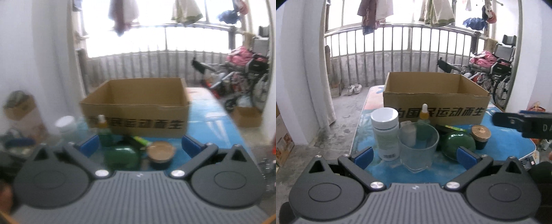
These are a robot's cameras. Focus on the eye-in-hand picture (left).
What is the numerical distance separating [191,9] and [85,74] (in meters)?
1.624

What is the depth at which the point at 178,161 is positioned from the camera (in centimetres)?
28.0

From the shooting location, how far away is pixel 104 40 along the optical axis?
2.070 meters

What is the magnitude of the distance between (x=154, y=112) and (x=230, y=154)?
23.4 cm

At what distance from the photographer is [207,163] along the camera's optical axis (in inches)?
2.64

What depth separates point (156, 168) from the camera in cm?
24.9

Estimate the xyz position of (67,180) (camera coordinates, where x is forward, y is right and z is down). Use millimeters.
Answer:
(46, -34, 35)

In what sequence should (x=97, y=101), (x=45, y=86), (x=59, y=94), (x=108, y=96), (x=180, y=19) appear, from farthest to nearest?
1. (x=180, y=19)
2. (x=59, y=94)
3. (x=45, y=86)
4. (x=108, y=96)
5. (x=97, y=101)

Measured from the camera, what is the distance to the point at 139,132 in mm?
347

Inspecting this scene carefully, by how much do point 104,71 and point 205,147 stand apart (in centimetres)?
248.7

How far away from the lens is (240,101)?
1168mm

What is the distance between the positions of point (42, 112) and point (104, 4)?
207.5cm

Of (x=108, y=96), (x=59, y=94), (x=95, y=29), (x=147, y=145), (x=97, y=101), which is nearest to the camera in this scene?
(x=147, y=145)

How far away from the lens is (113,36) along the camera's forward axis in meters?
2.007

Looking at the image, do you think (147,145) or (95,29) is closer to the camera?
(147,145)

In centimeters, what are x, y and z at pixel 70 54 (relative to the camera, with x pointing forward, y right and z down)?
(103.8, -66.8, -49.1)

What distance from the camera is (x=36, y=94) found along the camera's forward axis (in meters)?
0.957

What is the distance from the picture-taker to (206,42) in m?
1.698

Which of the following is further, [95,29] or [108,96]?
[95,29]

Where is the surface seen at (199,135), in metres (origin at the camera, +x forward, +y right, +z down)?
(0.349, 0.177, 0.088)

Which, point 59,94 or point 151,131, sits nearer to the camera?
point 151,131

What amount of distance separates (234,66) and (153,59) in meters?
1.298

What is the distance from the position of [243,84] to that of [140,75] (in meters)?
1.671
